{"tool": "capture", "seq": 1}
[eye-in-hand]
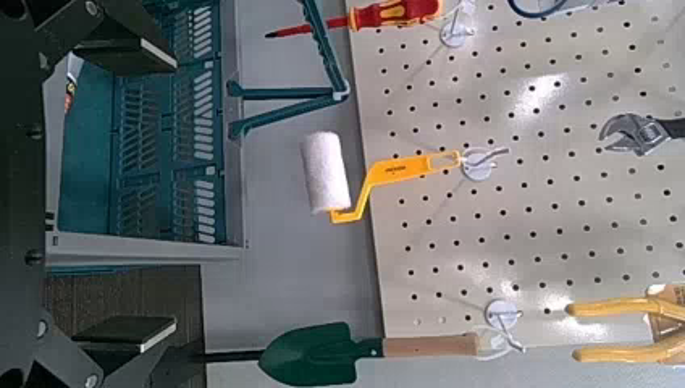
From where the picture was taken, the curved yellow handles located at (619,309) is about 30.2 cm away.
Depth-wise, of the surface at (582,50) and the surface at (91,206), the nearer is the surface at (91,206).
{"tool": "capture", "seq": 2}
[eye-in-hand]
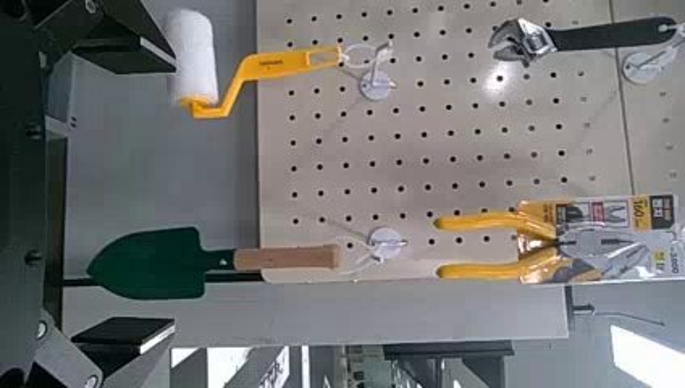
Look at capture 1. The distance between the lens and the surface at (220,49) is 36.8 cm.
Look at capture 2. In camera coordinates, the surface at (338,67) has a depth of 39.5 cm.
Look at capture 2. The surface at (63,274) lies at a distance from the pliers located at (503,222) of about 50.2 cm.
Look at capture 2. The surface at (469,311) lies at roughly 38.9 cm from the camera.
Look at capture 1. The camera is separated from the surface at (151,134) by 36.8 cm.
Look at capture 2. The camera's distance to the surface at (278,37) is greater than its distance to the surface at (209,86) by 9.8 cm.
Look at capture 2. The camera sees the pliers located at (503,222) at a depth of 28.2 cm.
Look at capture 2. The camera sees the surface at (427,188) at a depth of 38.1 cm.
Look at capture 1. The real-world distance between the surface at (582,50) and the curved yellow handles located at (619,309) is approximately 30.1 cm.
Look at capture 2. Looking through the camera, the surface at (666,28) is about 28.6 cm away.
